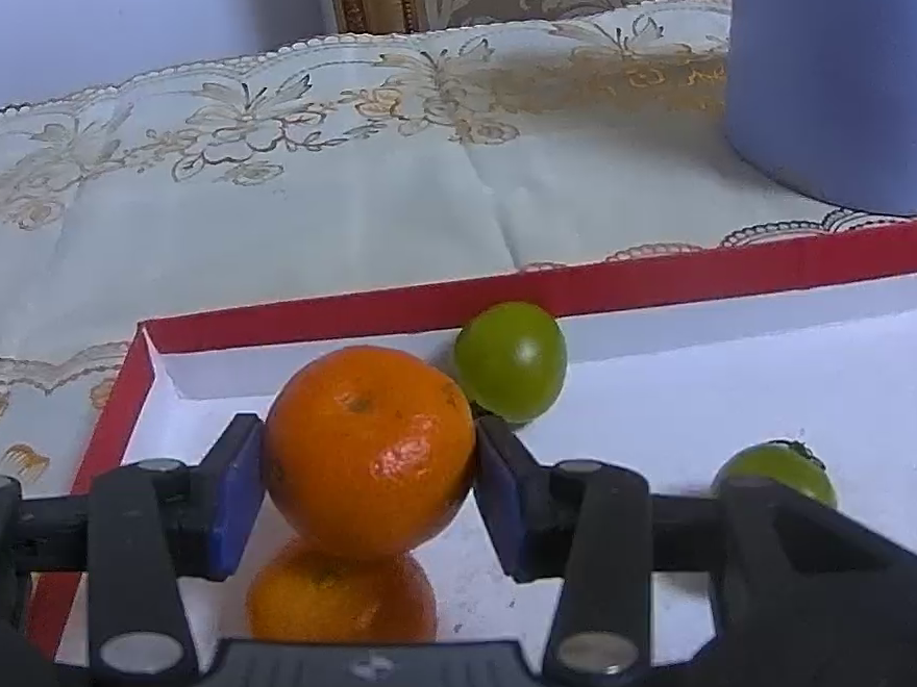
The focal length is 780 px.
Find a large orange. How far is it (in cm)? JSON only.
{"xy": [367, 431], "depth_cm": 12.7}
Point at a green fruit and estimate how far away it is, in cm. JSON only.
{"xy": [511, 352], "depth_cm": 21.4}
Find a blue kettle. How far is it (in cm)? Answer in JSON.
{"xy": [888, 55], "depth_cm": 25.3}
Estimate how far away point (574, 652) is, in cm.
6.2
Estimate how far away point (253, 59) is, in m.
0.535
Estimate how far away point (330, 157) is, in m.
0.394
